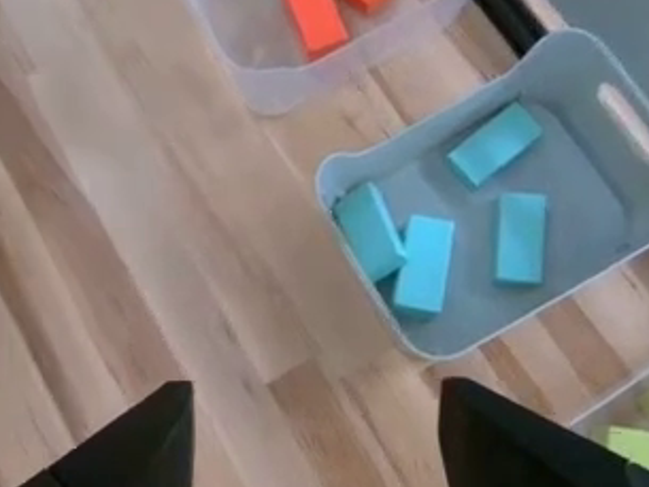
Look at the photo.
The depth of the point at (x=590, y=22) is 1.551 m.
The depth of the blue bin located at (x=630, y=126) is 0.445 m.
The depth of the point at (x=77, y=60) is 0.524 m.
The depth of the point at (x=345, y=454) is 0.446 m.
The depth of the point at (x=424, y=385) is 0.460 m.
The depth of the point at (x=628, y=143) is 0.453 m.
